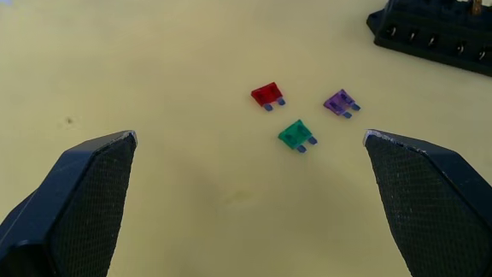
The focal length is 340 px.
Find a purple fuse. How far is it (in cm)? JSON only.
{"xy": [340, 101], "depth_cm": 22.5}
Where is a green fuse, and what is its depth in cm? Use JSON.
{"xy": [296, 134], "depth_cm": 21.0}
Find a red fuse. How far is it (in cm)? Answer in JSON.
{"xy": [268, 94], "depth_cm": 23.0}
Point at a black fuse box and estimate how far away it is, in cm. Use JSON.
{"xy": [433, 31], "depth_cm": 24.2}
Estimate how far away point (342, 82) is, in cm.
24.1
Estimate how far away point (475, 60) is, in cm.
23.7
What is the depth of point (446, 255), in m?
0.07
